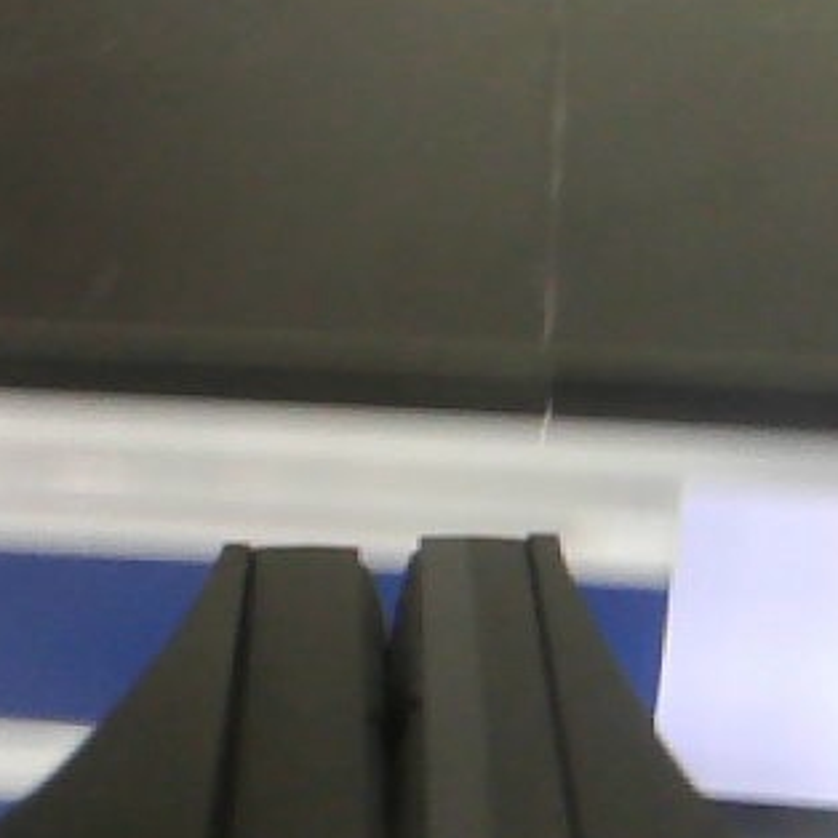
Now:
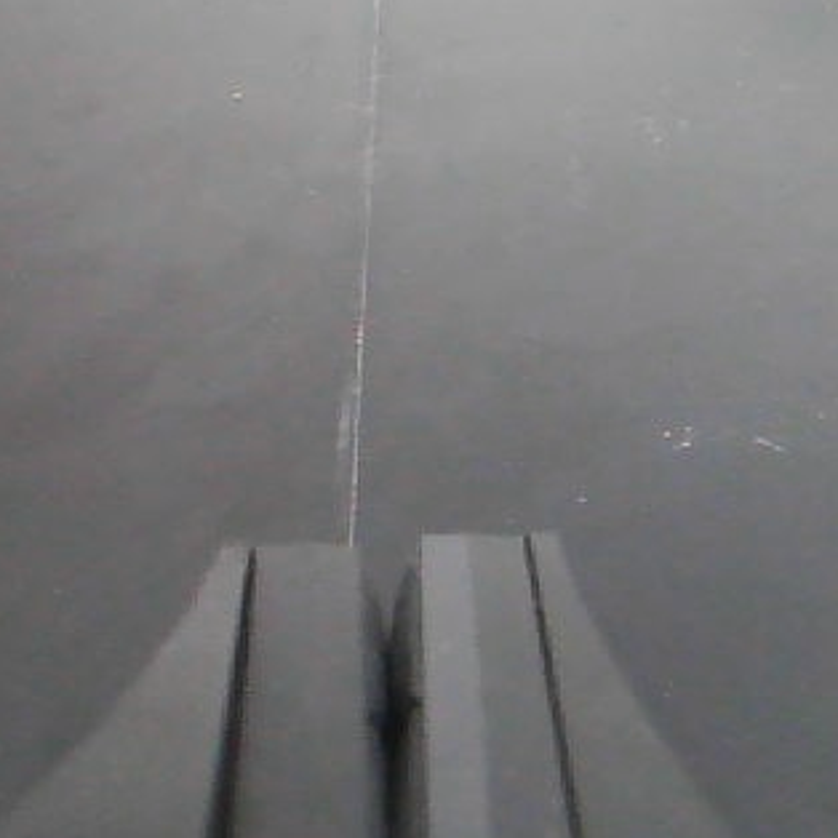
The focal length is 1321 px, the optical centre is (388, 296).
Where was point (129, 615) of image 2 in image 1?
[426, 83]
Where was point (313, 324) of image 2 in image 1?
out of view
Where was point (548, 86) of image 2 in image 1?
out of view
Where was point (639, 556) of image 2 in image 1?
[739, 69]
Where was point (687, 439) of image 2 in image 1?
[776, 24]
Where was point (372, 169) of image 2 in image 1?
out of view
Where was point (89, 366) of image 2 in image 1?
out of view
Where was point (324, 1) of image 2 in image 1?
out of view
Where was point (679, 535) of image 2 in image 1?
[766, 62]
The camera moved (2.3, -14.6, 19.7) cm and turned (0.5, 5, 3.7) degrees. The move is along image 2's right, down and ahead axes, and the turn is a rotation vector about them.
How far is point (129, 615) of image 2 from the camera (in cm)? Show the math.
In image 1: (426, 83)
Lens distortion: small
Corrected for the turn = (426, 83) rotated by (-0.5, -5, -3.7) degrees = (297, 96)
Shift in y = 96 - 615 = -519 px
Pixels from centre = 96 - 296 = -200 px
Depth = (focal length × move down - pixels from centre × move ahead) / shift = (1321 × (-14.6) - (-200) × 19.7) / (-519) = (-19286.6 - (-3940)) / (-519) = -15346.6 / (-519) = 29.6 cm
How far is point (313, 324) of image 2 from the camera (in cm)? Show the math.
In image 1: out of view, so can't triangulate
Estimated depth ≈ 37.7 cm
